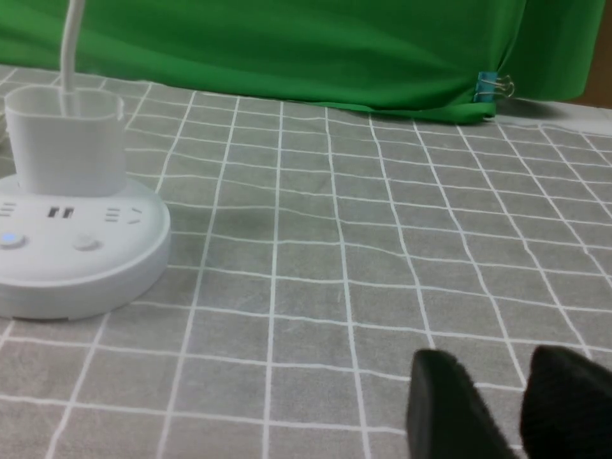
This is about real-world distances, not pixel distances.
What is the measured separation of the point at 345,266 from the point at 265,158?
16.7cm

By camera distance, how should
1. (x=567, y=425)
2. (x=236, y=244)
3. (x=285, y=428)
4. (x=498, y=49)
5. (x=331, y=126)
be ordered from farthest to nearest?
(x=498, y=49), (x=331, y=126), (x=236, y=244), (x=285, y=428), (x=567, y=425)

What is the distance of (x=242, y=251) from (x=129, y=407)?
0.149 metres

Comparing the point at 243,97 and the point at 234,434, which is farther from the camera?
the point at 243,97

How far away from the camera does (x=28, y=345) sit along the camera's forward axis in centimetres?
30.5

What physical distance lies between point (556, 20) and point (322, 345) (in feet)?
1.832

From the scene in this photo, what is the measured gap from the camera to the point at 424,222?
478mm

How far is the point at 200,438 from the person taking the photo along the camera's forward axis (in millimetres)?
276

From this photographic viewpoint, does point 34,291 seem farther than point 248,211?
No

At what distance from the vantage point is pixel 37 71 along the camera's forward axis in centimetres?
61.6

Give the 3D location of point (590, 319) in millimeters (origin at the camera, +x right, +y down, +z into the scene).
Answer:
(192, 61, 405)

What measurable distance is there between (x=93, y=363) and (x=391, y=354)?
0.169m

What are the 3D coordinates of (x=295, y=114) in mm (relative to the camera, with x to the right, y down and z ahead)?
(-12, -125, 631)

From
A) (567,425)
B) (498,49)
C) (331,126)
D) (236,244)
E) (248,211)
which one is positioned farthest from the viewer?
(498,49)

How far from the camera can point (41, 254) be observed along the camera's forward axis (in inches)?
12.71

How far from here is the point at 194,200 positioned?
45.3 centimetres

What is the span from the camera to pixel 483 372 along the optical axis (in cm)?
34.5

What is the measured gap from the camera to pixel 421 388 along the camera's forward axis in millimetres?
109

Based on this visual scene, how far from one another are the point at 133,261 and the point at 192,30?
1.266 ft

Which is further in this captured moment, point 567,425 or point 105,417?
point 105,417

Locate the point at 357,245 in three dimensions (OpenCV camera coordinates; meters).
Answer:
(0.039, 0.012, 0.434)

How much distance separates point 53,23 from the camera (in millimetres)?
621

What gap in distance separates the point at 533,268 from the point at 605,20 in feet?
1.500
